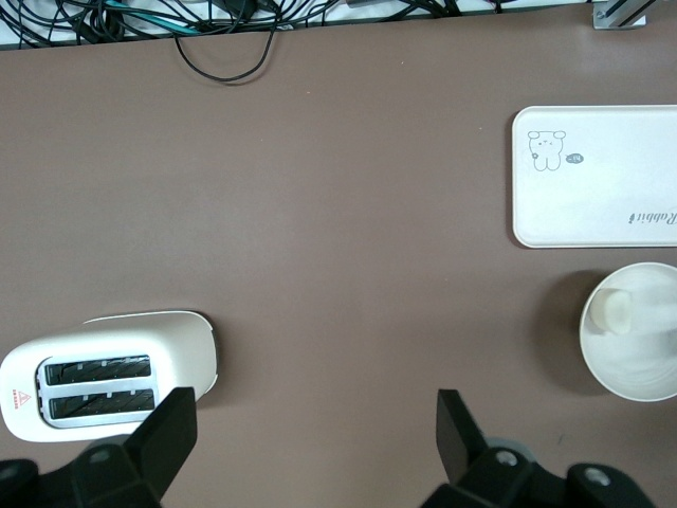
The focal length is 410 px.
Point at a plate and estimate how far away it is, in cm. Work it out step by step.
Location: (633, 332)
Edge pixels: (627, 266), (627, 398)
Size in pixels = 398 - 266 = 132 px
Actual size ≈ 20.4 cm
Distance = focal length * actual size / size in pixels = 410 * 20.4 / 132 = 63.4 cm
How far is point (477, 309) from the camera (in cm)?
64.9
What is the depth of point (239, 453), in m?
0.652
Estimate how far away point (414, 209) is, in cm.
64.7
